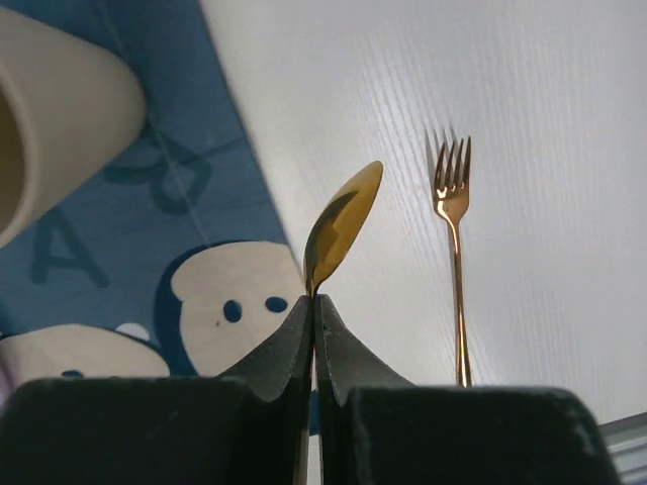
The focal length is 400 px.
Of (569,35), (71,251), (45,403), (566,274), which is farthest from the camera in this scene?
(566,274)

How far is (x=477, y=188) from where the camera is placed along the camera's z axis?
0.259m

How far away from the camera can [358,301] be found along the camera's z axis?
288mm

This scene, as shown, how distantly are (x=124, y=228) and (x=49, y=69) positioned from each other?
0.141 meters

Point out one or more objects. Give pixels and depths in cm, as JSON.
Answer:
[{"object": "beige cup", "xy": [51, 131], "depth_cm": 12.3}, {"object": "gold fork", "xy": [455, 253], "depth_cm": 27.5}, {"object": "gold spoon", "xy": [342, 227], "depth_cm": 15.9}]

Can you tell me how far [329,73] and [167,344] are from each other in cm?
21.8

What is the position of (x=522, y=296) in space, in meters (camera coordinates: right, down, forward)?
(0.148, 0.038, 0.294)

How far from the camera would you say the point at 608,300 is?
0.982ft

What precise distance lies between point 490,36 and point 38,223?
0.298 m

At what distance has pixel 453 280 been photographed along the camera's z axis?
0.935 feet

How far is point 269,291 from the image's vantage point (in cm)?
27.8

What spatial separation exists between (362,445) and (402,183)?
0.234m

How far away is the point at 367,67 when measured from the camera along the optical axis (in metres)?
0.227

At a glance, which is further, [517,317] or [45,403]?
[517,317]

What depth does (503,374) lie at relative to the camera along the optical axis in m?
0.323

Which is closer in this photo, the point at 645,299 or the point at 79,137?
the point at 79,137

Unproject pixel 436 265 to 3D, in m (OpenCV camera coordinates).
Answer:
(0.080, 0.014, 0.279)

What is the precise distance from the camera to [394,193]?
257 mm
